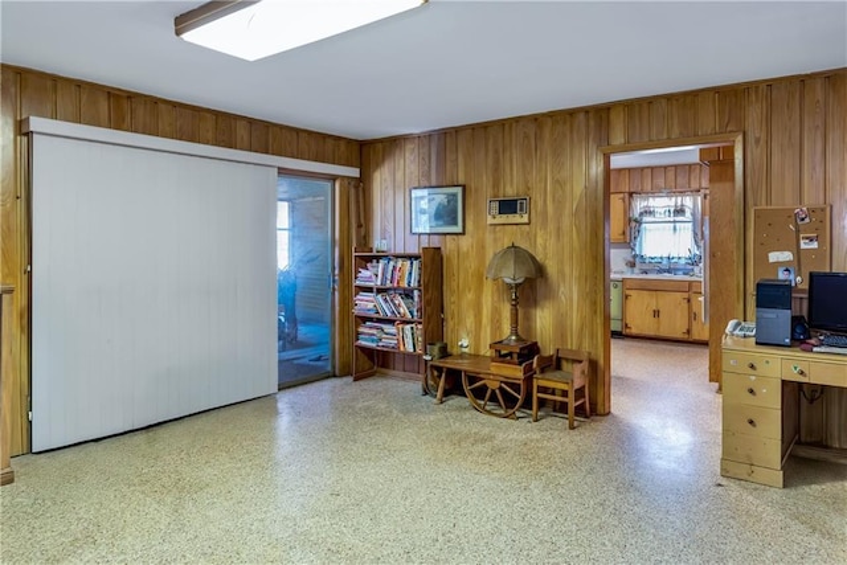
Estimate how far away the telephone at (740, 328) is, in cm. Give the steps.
Edges: (726, 326), (755, 331)
Real span across the view ~ 18.2 cm
Span in pixels = sqrt((755 - 726)**2 + (331 - 326)**2) = 29 px
Focal length ~ 560 px
Distance from the camera = focal length * real span / span in pixels = 560 * 18.2 / 29 = 351.4 cm
